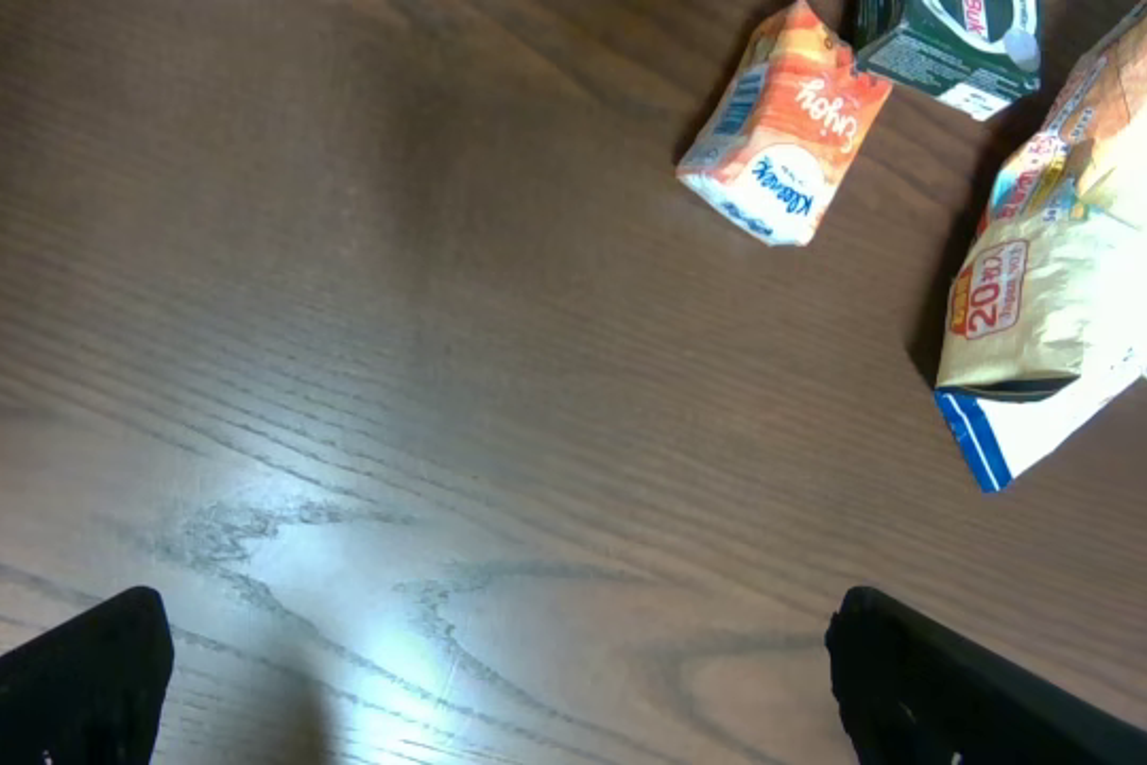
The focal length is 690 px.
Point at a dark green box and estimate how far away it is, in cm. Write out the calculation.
Location: (959, 43)
Edges: (857, 60), (1039, 60)
Size in the image = 1039 - 857 = 182 px
Physical size ≈ 6.3 cm
Distance from the camera = focal length * physical size / size in the image = 690 * 6.3 / 182 = 23.9 cm
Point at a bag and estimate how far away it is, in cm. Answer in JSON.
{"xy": [1063, 253], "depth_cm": 24.1}
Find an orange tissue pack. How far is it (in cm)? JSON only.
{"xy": [784, 139], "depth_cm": 24.3}
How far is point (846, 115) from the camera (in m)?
0.248
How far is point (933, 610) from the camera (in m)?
0.324
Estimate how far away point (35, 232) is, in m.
0.252
